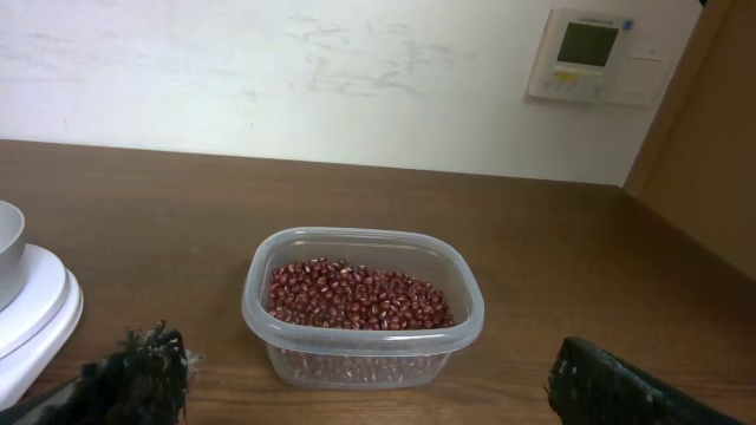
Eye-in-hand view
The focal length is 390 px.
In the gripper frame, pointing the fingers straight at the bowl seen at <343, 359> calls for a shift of 0.8 in to the left and 4.5 in down.
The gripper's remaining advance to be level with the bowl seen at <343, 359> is 4.3 in.
